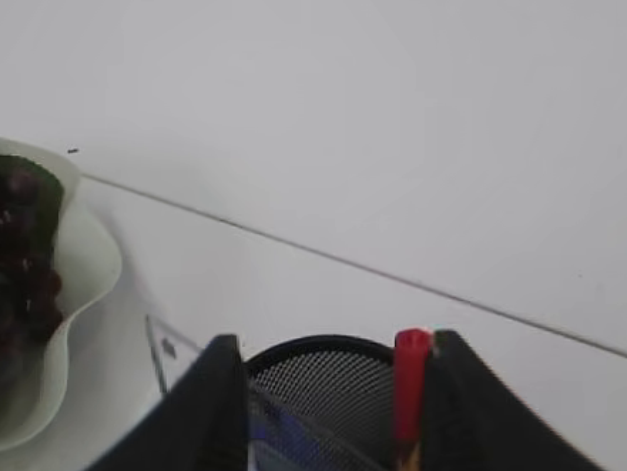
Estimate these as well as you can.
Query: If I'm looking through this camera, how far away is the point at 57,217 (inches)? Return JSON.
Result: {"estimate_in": 14.0}
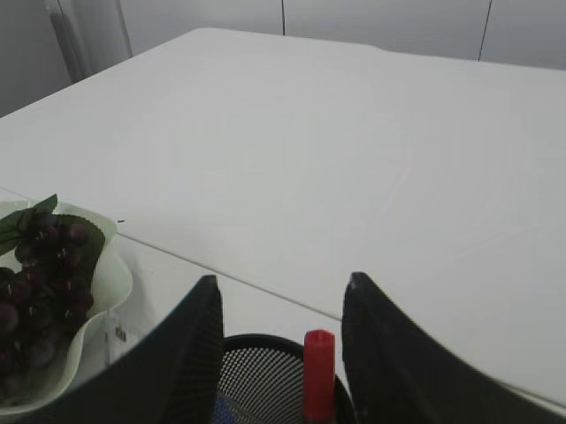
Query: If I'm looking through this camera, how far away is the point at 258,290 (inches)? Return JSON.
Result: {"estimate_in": 13.7}
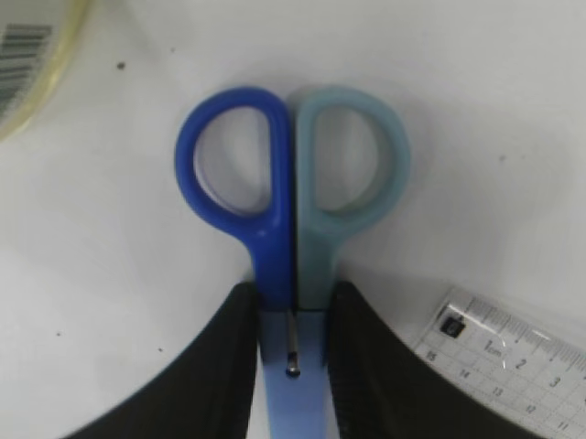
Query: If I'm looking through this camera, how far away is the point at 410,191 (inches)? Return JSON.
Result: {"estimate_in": 4.3}
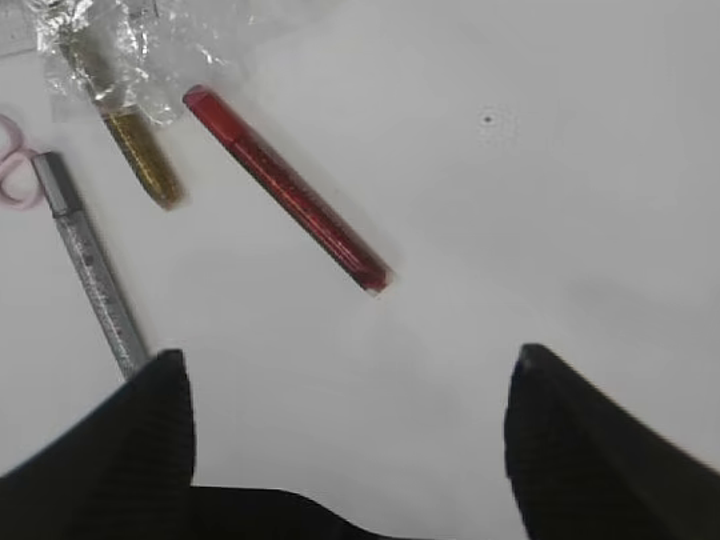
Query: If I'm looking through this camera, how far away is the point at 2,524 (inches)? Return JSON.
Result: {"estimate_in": 2.7}
